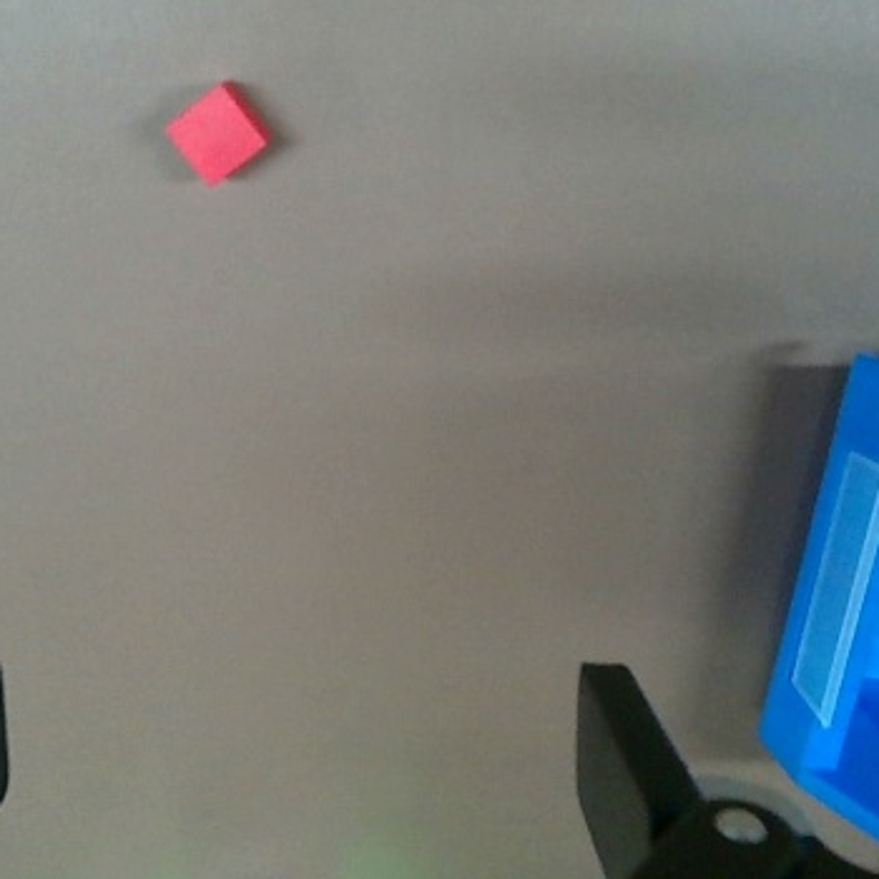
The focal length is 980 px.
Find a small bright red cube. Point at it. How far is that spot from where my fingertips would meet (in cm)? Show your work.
Where the fingertips would meet: pixel (293, 727), depth ≈ 16.4 cm
Small bright red cube: pixel (222, 134), depth ≈ 45.1 cm
Forward = object depth − fingertip depth = 45.1 − 16.4 = 28.7 cm
Right of the fingertips ≈ -5.1 cm
Down from the fingertips ≈ -16.7 cm
Distance = √(forward² + right² + down²) = √(28.7² + (-5.1)² + (-16.7)²) = 33.6 cm
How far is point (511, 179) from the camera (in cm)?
48.6
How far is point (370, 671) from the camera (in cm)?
57.7
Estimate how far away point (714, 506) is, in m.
0.54
